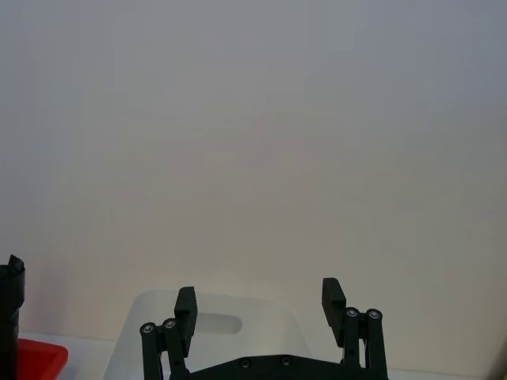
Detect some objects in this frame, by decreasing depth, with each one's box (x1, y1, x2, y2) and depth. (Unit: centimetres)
- white plastic bin: [104, 290, 311, 380], 40.1 cm
- red plastic tray: [17, 339, 68, 380], 30.7 cm

